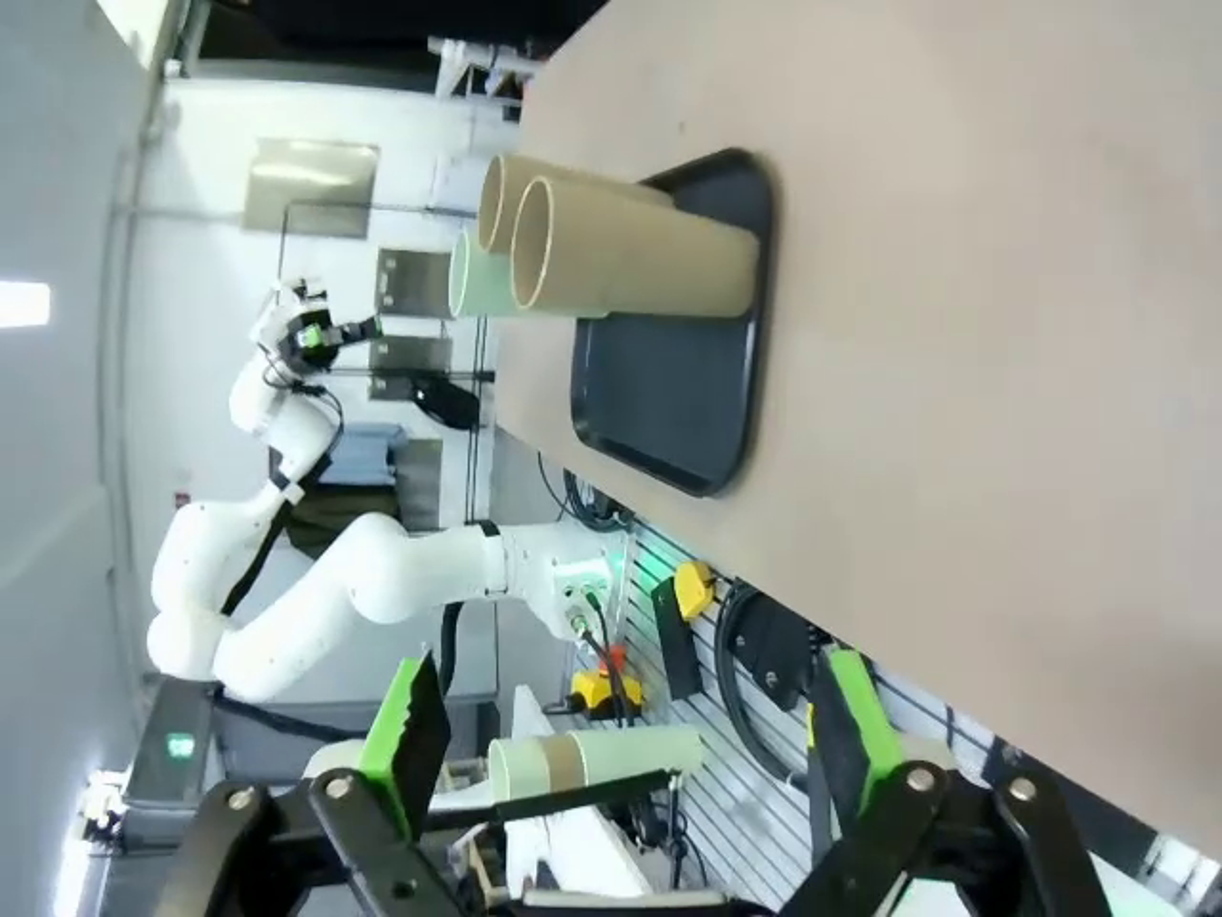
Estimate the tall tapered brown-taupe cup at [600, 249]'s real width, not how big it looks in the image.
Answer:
About 7.2 centimetres across.
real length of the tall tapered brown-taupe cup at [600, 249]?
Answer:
Roughly 16.7 centimetres.
